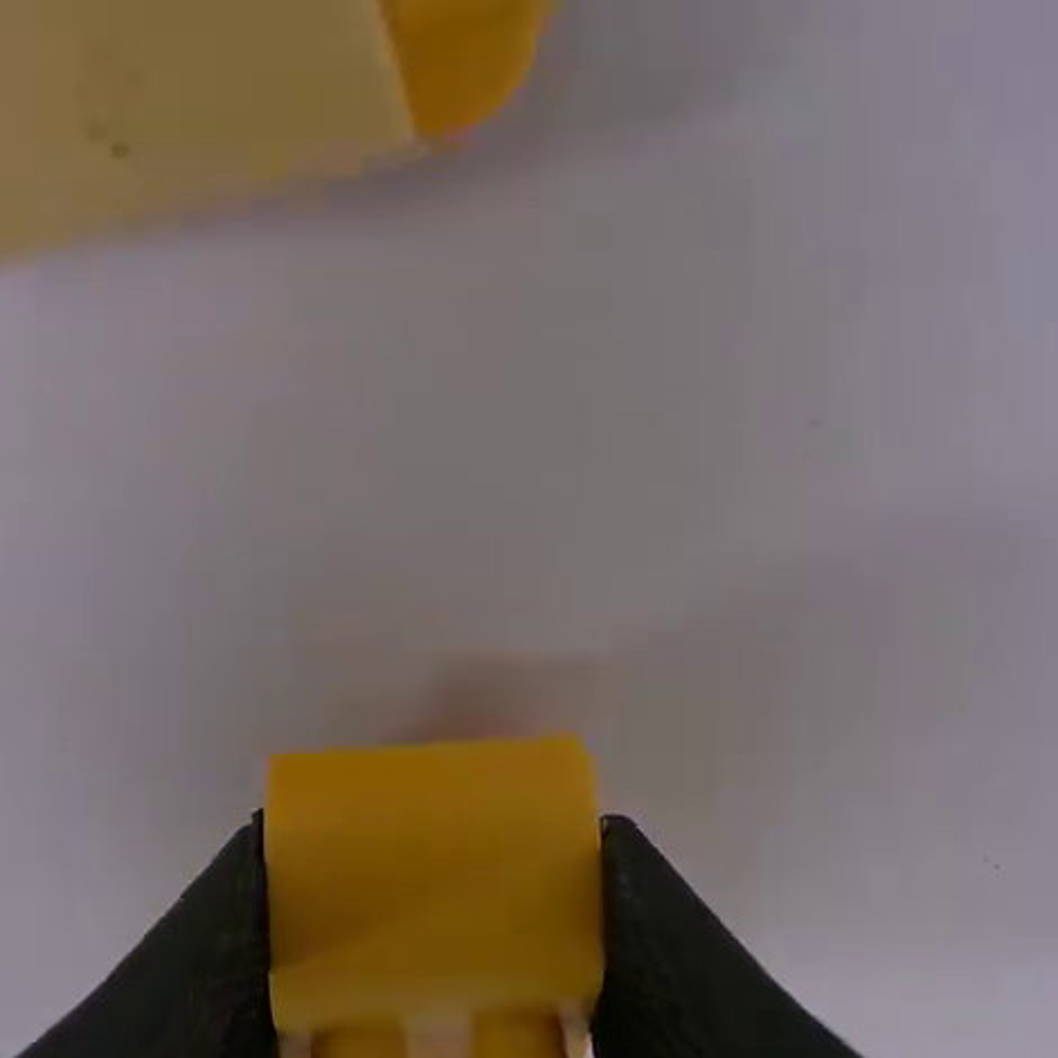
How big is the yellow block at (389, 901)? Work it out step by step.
True span ≈ 3.1 cm
Edges: (270, 906), (599, 894)
Apparent span = √((599 − 270)² + (906 − 894)²) = 329 px
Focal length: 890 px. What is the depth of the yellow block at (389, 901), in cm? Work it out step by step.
Distance from the camera = focal length × true span / apparent span = 890 × 3.1 / 329 = 8.4 cm
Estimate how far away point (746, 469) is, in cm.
8.9
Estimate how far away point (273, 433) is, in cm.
8.8
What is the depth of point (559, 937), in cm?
8.2
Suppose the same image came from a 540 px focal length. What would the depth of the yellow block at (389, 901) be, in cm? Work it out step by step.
Distance from the camera = focal length × true span / apparent span = 540 × 3.1 / 329 = 5.1 cm
